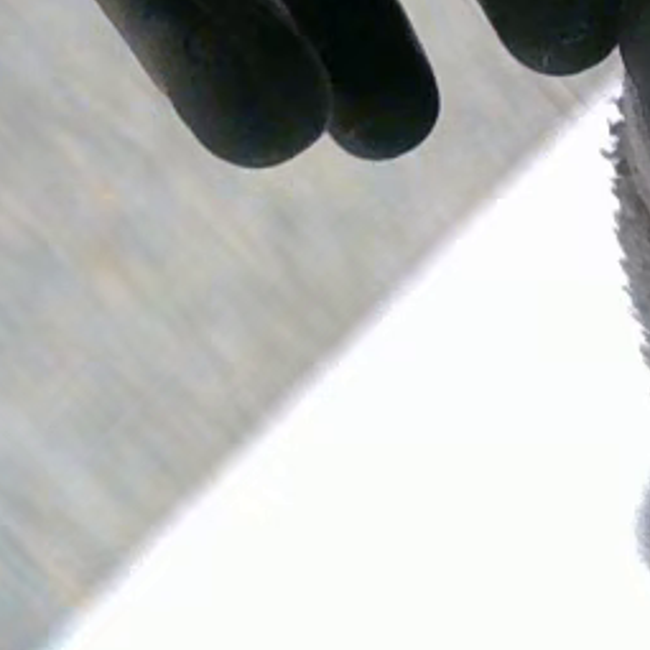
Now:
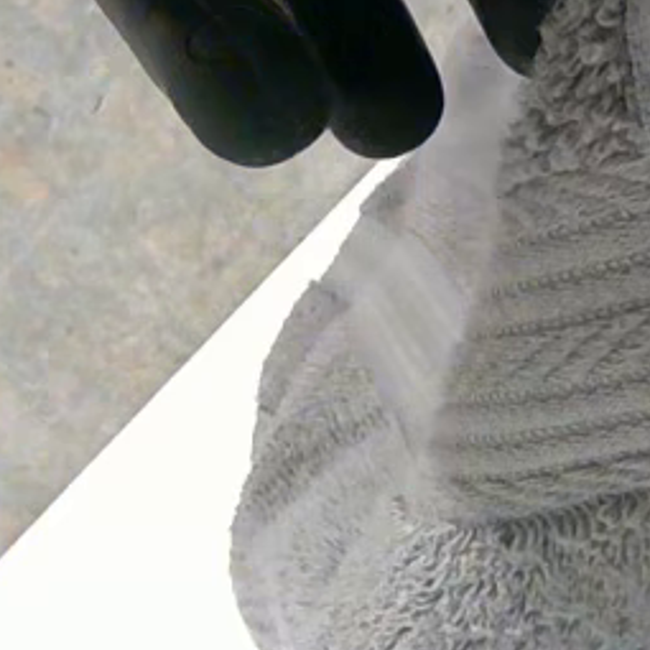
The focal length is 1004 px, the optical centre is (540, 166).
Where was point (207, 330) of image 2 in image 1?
[271, 418]
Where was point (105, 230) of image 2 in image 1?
[182, 328]
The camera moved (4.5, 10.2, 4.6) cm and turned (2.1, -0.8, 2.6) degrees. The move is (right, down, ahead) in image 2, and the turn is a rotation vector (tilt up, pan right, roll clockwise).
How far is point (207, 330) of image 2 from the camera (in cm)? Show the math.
Same point in image 1: (271, 418)
Lens distortion: small
With the camera's turn undone = (271, 418) rotated by (-2.1, 0.8, -2.6) degrees = (296, 468)
Parallax in y = 468 − 330 = 138 px
Pixels from centre = 468 − 166 = 302 px
Depth = (focal length × move down − pixels from centre × move ahead) / parallax = (1004 × 10.2 − 302 × 4.6) / 138 = (10240.8 − 1389.2) / 138 = 8851.6 / 138 = 64.1 cm
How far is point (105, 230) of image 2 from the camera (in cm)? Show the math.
Same point in image 1: (182, 328)
Lens distortion: small
With the camera's turn undone = (182, 328) rotated by (-2.1, 0.8, -2.6) degrees = (204, 381)
Parallax in y = 381 − 230 = 151 px
Pixels from centre = 381 − 166 = 215 px
Depth = (focal length × move down − pixels from centre × move ahead) / parallax = (1004 × 10.2 − 215 × 4.6) / 151 = (10240.8 − 989) / 151 = 9251.8 / 151 = 61.3 cm
